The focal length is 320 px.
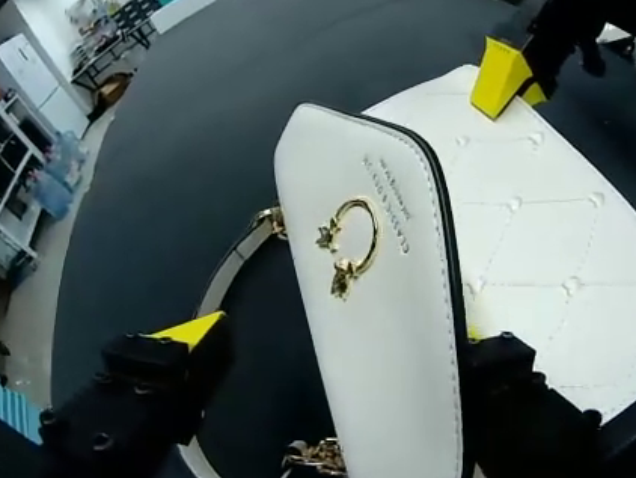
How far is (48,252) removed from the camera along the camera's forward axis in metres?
2.08

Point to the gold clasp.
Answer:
(348, 245)

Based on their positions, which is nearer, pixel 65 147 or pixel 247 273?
pixel 247 273

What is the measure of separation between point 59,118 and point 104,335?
15.150ft

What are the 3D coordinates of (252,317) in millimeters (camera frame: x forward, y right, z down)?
(196, -41, 50)

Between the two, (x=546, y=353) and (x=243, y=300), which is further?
(x=243, y=300)

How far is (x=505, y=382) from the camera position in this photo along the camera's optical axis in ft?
0.20

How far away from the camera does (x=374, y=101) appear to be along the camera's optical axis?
0.874 ft

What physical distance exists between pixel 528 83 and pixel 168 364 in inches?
7.76

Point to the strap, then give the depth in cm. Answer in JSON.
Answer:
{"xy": [219, 285], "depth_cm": 21.4}

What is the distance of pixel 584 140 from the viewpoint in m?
0.17

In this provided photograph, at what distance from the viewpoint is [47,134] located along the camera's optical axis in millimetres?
2693

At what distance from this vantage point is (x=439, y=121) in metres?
0.16

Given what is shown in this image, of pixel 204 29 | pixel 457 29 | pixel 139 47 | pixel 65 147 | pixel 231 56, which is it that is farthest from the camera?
pixel 139 47

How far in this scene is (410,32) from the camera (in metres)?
0.32

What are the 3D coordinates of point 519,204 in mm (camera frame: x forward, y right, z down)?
(120, 88, -13)

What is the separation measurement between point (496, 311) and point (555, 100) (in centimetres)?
21.0

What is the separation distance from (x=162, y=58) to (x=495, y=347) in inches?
40.17

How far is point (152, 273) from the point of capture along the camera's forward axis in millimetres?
251
